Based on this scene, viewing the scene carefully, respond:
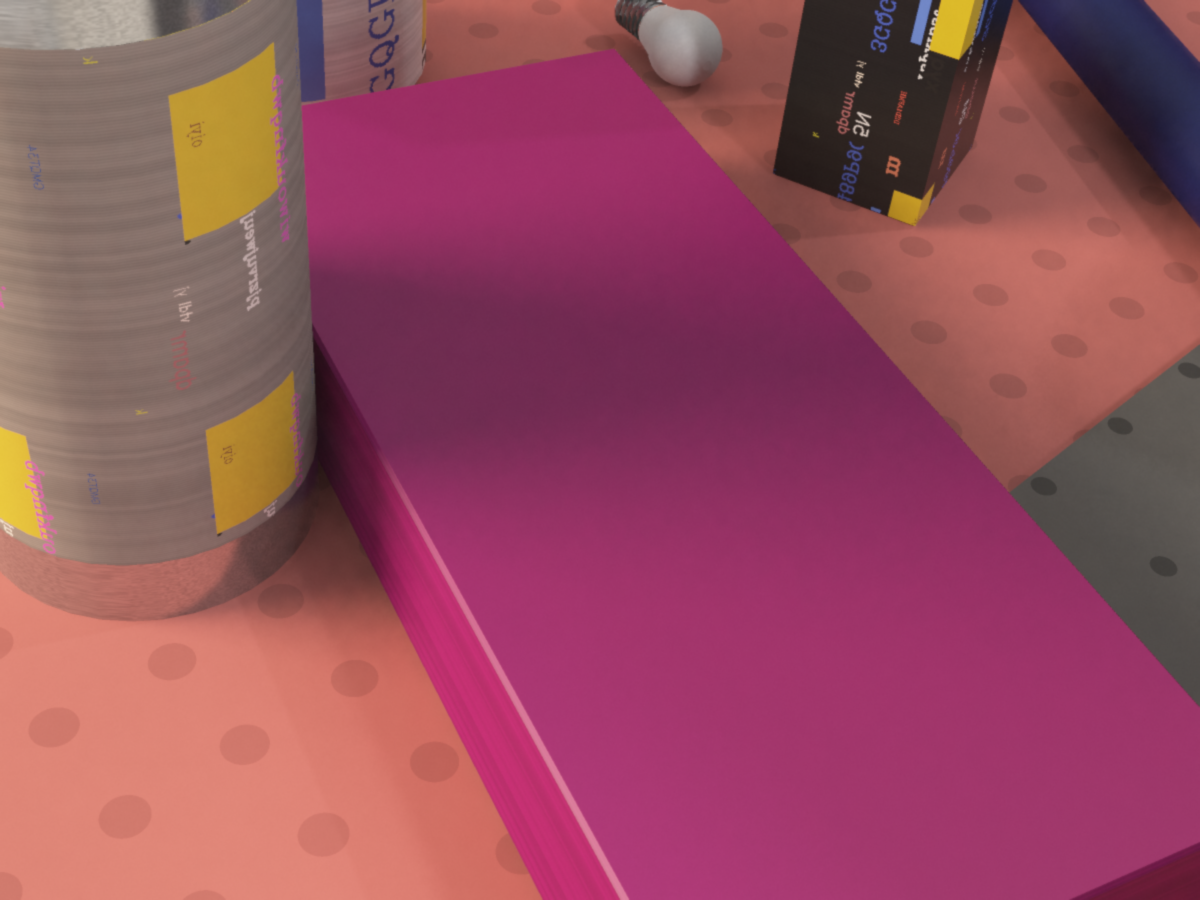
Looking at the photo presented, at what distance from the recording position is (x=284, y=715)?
286mm

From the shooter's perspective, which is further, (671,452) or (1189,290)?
(1189,290)

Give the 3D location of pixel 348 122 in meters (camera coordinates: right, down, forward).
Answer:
(-0.054, -0.070, 0.357)

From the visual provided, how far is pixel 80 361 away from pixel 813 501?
4.81 inches

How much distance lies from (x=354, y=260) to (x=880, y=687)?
0.134 m

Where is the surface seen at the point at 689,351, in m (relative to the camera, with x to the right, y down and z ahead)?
(0.017, -0.018, 0.312)

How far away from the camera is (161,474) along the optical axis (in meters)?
0.275

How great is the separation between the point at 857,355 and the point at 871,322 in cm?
6.4

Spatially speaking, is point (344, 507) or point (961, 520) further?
point (344, 507)

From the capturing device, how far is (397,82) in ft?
1.354

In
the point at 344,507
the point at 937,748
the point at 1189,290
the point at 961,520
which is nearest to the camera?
the point at 937,748

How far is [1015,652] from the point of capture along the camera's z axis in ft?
0.870

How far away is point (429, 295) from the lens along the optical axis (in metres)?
0.318

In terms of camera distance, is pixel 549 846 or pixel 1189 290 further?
pixel 1189 290

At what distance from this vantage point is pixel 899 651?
0.263 meters

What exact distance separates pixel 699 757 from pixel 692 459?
6.3cm

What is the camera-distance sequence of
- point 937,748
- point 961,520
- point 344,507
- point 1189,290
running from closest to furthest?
point 937,748, point 961,520, point 344,507, point 1189,290

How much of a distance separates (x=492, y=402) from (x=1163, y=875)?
0.135m

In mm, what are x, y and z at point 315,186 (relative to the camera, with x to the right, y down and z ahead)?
(-58, -54, 340)

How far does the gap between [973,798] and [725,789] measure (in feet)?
0.120

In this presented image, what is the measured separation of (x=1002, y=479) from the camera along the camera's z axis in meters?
0.344

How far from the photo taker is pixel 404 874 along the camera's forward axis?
0.266 m

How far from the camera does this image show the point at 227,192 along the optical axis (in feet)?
0.810
